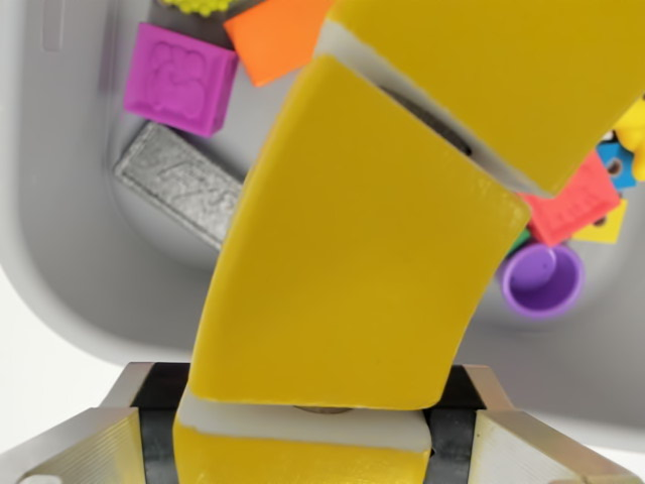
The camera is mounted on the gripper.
Could you estimate how far the spot at pixel x=57, y=24 is from the camera? (Unit: inches)
Answer:
11.0
Point to the grey bin, then give the depth in inches.
Answer:
x=71, y=252, 12.3 inches
How far back from the lens is the purple cup? (Unit: inches)
Answer:
16.1
Point to a grey metal bar.
Answer:
x=179, y=184
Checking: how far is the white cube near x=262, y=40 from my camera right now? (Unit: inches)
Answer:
not found
